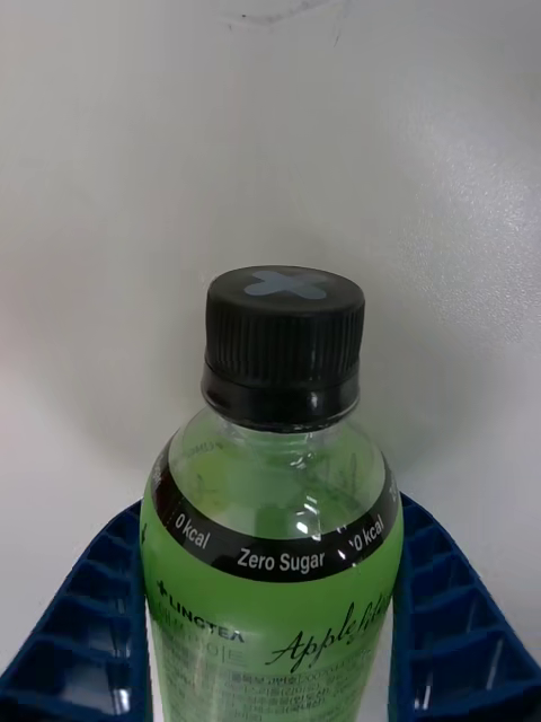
the point at (278, 443) distance to camera (inches): 4.0
direct distance the green-labelled bottle seen at (272, 531)–the green bottle seen at (272, 587) (inches): 0.5
measured depth of the green-labelled bottle seen at (272, 531) (inches): 3.9
the point at (486, 554) to the point at (358, 94) straight line (inches): 5.5
